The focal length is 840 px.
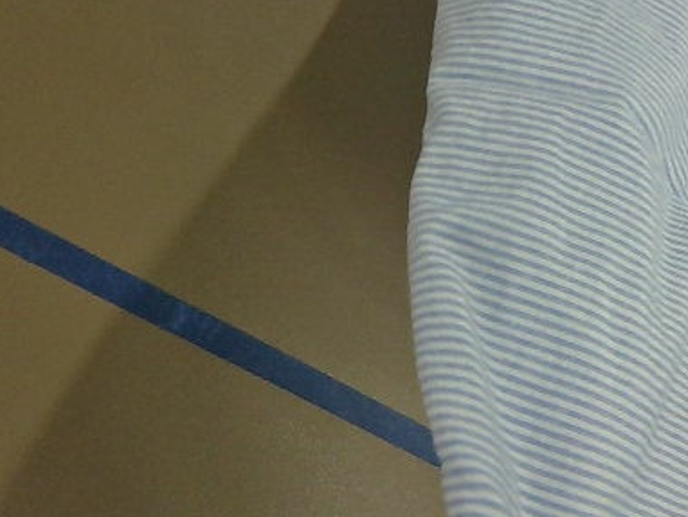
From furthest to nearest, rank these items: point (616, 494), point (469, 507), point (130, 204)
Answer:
1. point (130, 204)
2. point (616, 494)
3. point (469, 507)

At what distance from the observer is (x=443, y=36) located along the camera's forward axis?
209 millimetres

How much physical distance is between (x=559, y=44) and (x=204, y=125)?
0.333ft

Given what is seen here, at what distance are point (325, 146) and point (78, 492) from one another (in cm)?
12.3

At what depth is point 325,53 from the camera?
0.24 meters

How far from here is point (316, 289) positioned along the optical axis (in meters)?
0.26

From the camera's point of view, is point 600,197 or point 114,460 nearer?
point 600,197

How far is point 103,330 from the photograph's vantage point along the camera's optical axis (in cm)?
24.8

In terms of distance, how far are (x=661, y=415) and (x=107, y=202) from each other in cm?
16.7

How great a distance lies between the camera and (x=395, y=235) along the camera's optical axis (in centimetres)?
25.5

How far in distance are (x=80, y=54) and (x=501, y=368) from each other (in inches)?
5.49

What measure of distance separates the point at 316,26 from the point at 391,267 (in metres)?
0.07

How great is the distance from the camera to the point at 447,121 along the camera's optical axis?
200mm

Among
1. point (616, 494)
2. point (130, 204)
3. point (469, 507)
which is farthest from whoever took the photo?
point (130, 204)

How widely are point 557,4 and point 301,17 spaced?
73 millimetres

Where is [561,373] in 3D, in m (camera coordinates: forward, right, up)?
(0.191, 0.050, -0.027)

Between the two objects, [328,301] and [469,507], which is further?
[328,301]

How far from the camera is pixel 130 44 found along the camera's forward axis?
0.23 m

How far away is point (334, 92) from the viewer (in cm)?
24.4

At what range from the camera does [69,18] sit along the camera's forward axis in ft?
0.75

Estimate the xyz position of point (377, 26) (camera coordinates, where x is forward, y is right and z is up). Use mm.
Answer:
(241, 10, 68)

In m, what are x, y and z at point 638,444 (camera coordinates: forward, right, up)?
(0.201, 0.071, -0.045)

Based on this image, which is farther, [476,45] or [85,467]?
[85,467]
